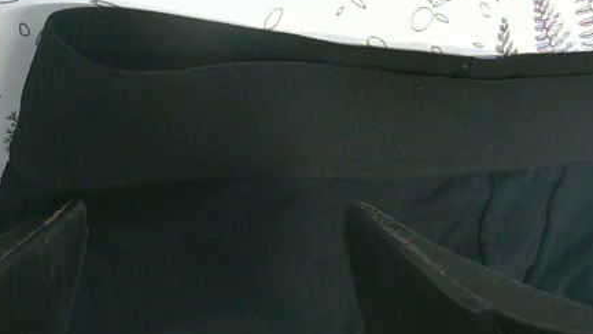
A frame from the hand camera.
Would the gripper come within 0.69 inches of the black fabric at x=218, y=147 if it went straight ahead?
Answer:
Yes.
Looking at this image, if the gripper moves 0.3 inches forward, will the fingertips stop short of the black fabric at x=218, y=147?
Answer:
Yes.
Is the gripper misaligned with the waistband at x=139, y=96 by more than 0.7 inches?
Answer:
Yes.
